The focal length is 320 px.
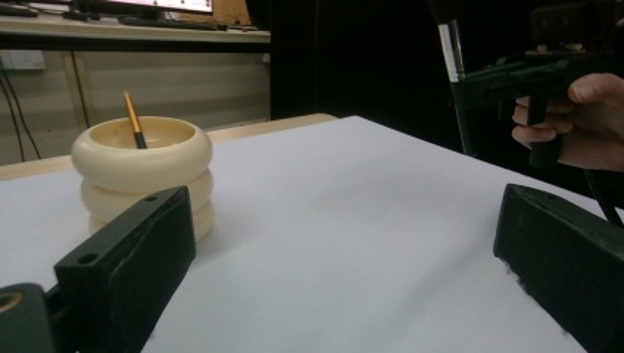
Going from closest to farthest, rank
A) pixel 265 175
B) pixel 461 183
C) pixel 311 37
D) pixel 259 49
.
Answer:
pixel 265 175, pixel 461 183, pixel 259 49, pixel 311 37

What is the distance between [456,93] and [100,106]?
4.904 feet

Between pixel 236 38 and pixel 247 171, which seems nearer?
pixel 247 171

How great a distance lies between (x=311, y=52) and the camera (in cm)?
148.7

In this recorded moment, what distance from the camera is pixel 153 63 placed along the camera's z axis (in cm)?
142.7

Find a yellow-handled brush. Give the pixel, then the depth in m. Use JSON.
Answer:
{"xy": [134, 119], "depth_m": 0.278}

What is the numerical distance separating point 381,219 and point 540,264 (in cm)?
29.3

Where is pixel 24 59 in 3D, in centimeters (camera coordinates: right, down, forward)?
(-99.0, -40.3, 109.1)

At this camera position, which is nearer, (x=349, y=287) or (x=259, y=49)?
(x=349, y=287)

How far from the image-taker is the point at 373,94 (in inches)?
50.27

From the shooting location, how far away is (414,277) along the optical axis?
284mm

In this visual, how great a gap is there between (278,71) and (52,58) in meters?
0.852

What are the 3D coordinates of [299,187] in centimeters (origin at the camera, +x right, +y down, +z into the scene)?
(-1.6, 1.4, 40.9)

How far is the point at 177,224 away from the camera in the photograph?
0.261 feet

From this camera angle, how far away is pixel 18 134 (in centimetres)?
115.2

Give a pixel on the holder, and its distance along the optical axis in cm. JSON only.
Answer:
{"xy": [142, 172], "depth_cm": 22.5}

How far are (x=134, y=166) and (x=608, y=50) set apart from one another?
0.379 meters

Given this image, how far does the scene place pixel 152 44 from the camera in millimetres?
1035

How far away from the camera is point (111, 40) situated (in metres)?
0.946
